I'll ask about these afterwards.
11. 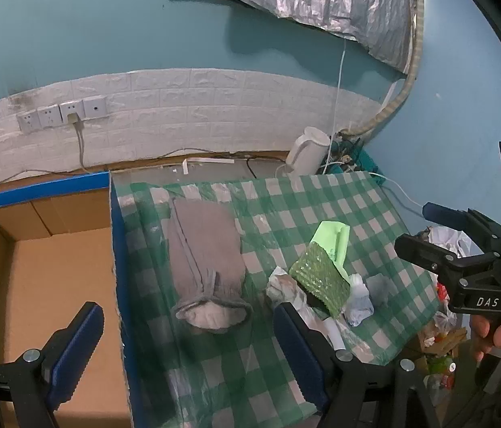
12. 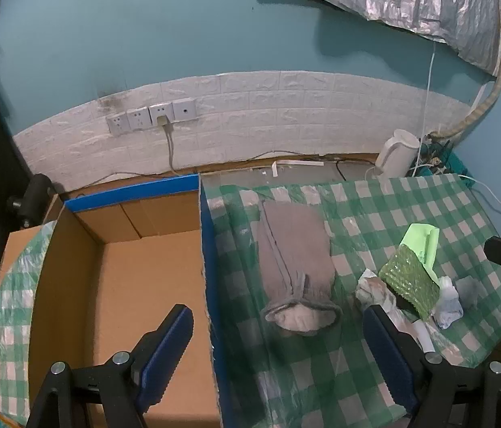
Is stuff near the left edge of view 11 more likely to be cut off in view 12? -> No.
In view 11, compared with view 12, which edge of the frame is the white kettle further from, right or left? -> Right.
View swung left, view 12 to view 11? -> No.
